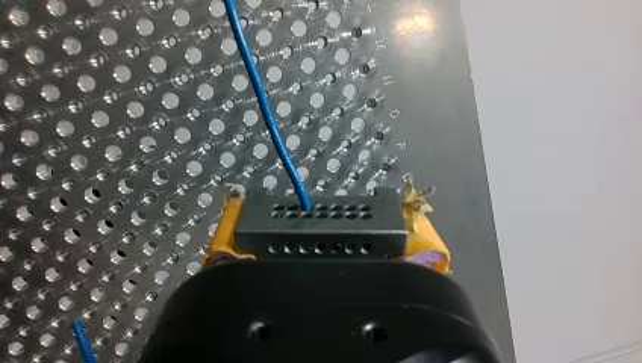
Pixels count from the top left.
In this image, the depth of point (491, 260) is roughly 29.9 cm.
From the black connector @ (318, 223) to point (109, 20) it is 19.0 cm.
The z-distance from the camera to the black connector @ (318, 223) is 11.7 cm.
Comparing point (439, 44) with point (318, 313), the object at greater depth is point (439, 44).
